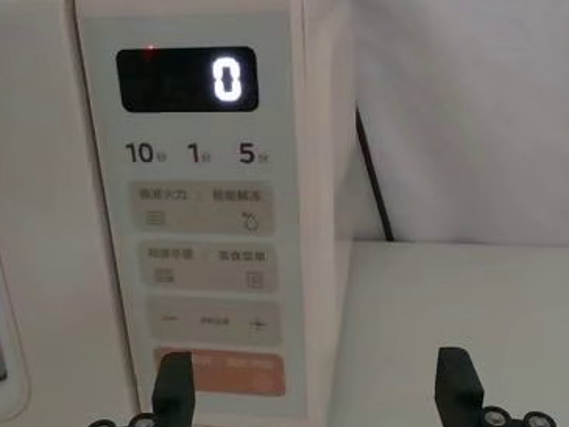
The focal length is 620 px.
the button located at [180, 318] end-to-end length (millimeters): 57
